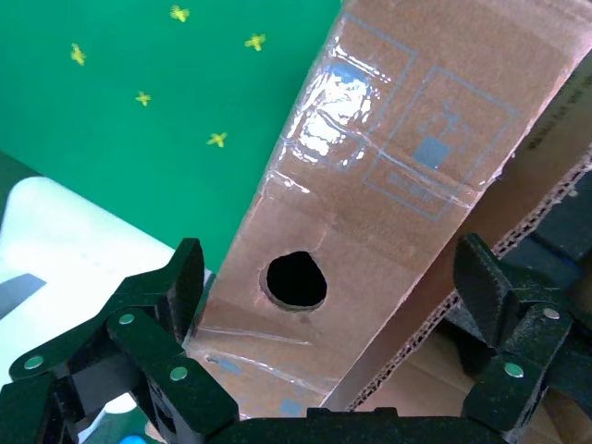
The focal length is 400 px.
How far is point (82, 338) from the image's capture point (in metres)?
0.096

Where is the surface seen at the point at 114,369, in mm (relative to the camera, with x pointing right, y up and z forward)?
(-44, -36, 97)

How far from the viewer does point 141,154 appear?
0.363 m

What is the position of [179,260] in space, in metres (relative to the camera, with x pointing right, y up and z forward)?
(-0.037, -0.012, 0.131)

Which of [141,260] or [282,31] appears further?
[141,260]

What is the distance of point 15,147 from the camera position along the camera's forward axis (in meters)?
0.380

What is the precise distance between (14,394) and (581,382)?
0.127 metres

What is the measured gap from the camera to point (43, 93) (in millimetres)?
351

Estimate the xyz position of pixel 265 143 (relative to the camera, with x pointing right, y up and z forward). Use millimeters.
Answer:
(-26, 65, 340)

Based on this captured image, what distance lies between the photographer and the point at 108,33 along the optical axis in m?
0.319

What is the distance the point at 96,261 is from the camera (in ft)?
1.399

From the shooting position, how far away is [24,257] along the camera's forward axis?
440 mm

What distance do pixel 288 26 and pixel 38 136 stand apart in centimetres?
25.0

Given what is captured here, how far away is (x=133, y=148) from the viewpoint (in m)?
0.362

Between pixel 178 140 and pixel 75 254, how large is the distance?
7.27 inches

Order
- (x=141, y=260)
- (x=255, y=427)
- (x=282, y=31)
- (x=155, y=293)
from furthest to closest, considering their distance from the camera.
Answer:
(x=141, y=260), (x=282, y=31), (x=155, y=293), (x=255, y=427)

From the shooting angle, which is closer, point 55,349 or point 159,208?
point 55,349

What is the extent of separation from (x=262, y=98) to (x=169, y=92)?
0.078 metres

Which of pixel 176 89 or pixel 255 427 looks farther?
pixel 176 89

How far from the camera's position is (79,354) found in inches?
3.64

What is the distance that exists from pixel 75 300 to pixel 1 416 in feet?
1.416

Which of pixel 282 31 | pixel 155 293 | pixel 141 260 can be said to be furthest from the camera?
pixel 141 260

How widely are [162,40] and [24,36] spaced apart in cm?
11.8
